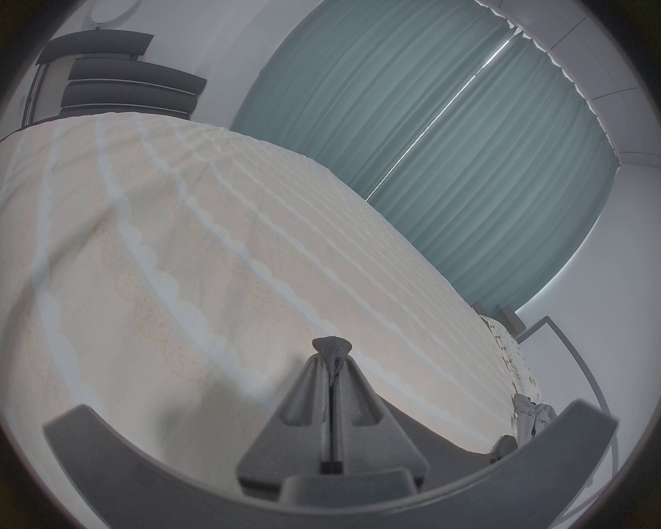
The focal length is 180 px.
the point at <324, 160> camera depth: 51.9in
range to the point at <301, 106>: 47.1in
depth reading for the point at <409, 130>: 40.8in
the point at <331, 101>/the point at <230, 330> farther from lens: the point at <331, 101>
camera distance the point at <231, 121> minus the point at <320, 260>: 49.2in
real distance the point at <231, 121> to the point at <230, 330>: 92.6in
the point at <331, 101> to the point at <324, 160> straight line: 20.0in
